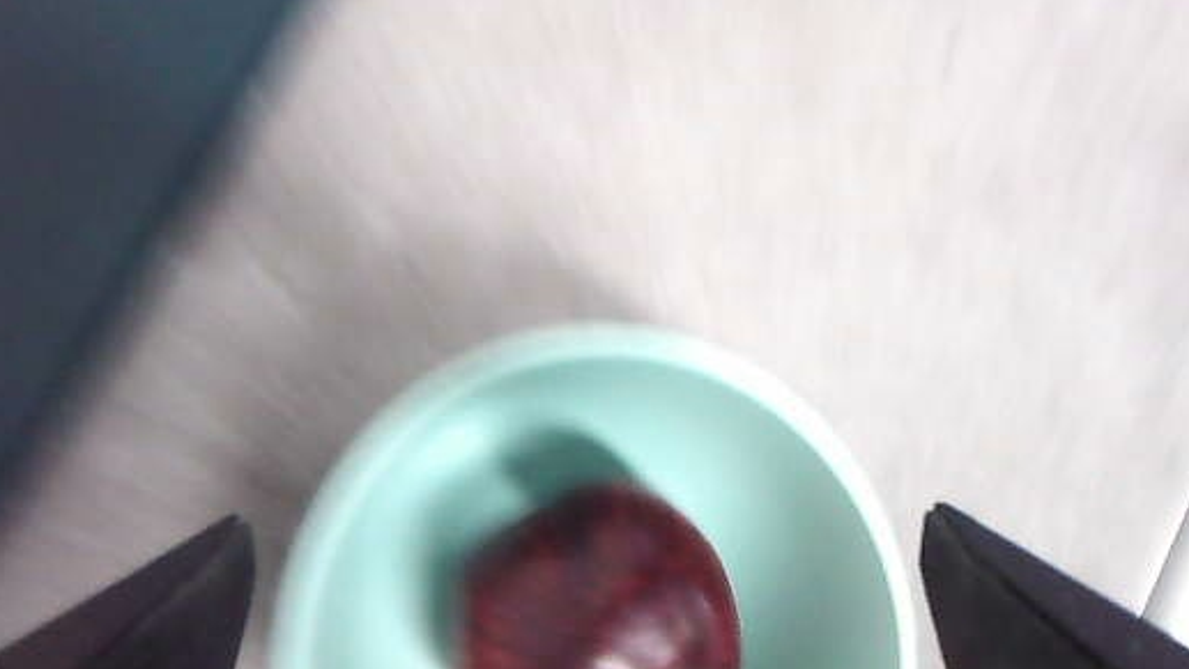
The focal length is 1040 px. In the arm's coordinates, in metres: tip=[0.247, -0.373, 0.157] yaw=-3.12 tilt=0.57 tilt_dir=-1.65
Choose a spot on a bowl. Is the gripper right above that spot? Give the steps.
Bowl: at (520, 419)
Where the gripper would land: (572, 528)
Gap right in the picture ≈ -0.011 m
Gap up in the picture ≈ 0.024 m
Picture right, in the arm's axes = (cos(yaw), sin(yaw)) = (cos(-3.12), sin(-3.12)) = (-1.000, -0.022)
Picture up, in the arm's axes = (-sin(yaw), cos(yaw)) = (0.022, -1.000)
Move = gap right × picture right + gap up × picture up = -0.011 × (-1.000, -0.022) + 0.024 × (0.022, -1.000) = (0.012, -0.024) m
New position = tip + move = (0.247, -0.373) + (0.012, -0.024) = (0.259, -0.397) m
Length of the move = √(0.012² + (-0.024)²) = 0.027 m
Lined up (within 0.02 m)? 0.027 ≥ 0.02, so no
